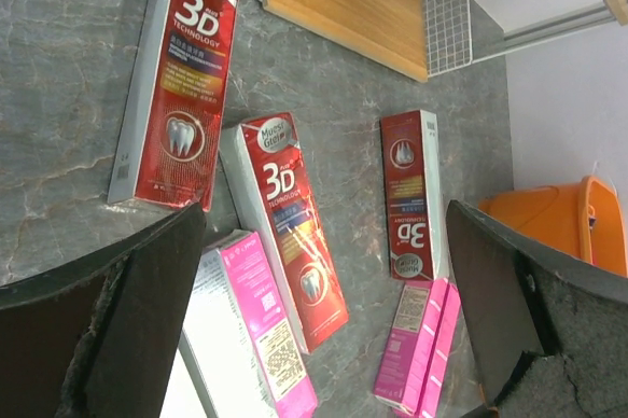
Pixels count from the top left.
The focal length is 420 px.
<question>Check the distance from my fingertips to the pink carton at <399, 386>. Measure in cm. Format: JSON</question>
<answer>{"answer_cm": 37.4}</answer>
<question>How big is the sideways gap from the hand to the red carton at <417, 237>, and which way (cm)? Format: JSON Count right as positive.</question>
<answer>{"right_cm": 10.3}</answer>
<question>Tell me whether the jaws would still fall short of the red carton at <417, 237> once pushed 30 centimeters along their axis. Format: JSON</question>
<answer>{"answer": false}</answer>
